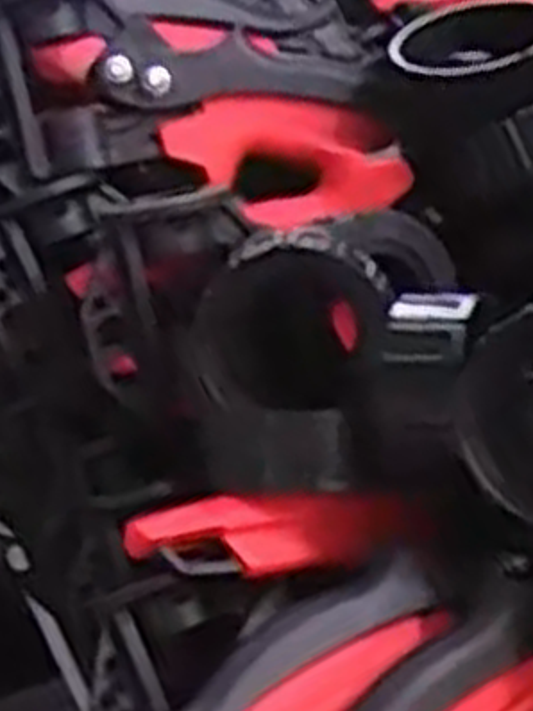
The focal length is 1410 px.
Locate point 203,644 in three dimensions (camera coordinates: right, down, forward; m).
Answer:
(-0.021, 0.096, 0.470)

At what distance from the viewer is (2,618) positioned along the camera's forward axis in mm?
1047

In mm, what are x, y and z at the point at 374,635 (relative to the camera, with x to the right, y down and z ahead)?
(33, 86, 428)

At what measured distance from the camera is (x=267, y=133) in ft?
1.841

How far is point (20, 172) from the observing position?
0.538m

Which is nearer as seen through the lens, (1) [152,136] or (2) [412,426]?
(2) [412,426]

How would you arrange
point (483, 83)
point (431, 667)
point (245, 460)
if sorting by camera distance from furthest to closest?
point (483, 83) → point (245, 460) → point (431, 667)

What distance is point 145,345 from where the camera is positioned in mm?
510

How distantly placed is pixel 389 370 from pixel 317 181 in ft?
0.383

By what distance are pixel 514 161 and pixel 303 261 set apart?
95 mm

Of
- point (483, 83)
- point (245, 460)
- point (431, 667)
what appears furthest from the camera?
point (483, 83)

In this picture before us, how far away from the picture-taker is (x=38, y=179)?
53.2cm

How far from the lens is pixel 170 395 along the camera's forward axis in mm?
503

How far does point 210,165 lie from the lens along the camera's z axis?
556mm

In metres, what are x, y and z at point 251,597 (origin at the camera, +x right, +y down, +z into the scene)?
(-0.005, 0.080, 0.469)

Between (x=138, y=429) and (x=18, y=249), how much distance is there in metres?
0.086

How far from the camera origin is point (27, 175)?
21.00 inches

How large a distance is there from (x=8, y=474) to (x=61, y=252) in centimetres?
9.1

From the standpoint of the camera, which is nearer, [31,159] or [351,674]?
[351,674]

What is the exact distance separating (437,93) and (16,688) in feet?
2.205

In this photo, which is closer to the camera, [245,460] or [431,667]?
[431,667]

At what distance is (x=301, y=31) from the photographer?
0.621 meters

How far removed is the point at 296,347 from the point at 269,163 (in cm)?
10.4
